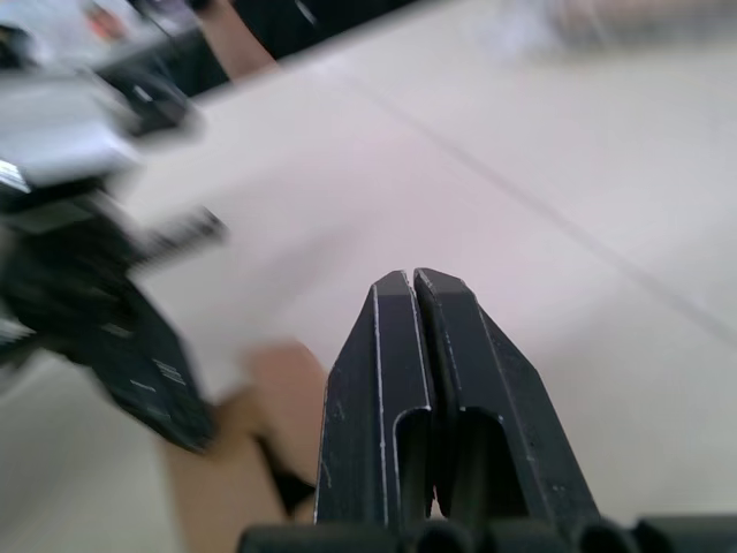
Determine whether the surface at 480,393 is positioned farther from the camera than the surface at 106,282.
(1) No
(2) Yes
(1) No

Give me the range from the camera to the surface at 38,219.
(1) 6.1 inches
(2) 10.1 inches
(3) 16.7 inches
(1) 6.1 inches

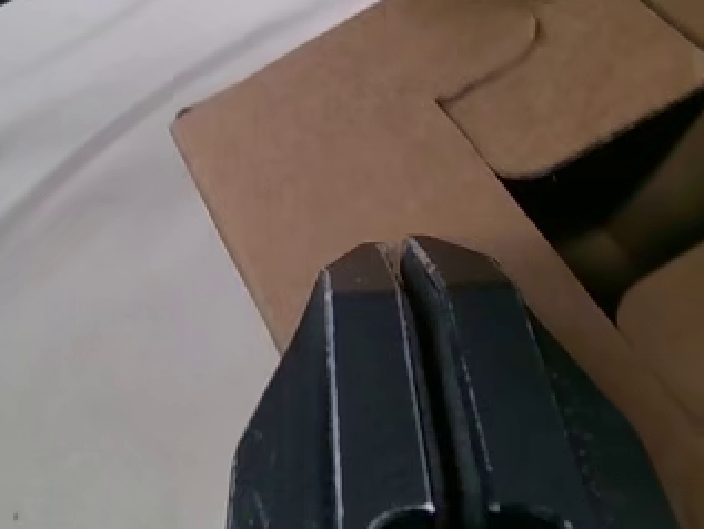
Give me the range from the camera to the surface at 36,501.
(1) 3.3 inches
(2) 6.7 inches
(2) 6.7 inches

